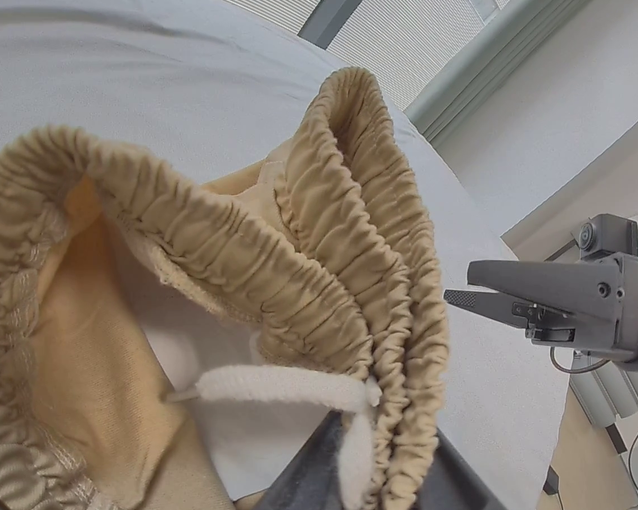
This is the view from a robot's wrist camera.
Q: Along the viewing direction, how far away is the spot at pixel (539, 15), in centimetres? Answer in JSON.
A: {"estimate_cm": 102.2}
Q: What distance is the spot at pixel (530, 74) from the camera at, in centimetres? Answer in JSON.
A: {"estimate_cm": 129.3}
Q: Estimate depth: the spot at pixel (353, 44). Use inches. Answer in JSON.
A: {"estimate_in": 45.5}
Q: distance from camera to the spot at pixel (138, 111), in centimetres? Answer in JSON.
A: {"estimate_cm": 27.8}
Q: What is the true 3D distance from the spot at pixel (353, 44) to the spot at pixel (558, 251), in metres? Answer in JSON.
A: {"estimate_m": 2.018}
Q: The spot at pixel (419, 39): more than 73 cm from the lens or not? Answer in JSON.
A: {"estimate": true}
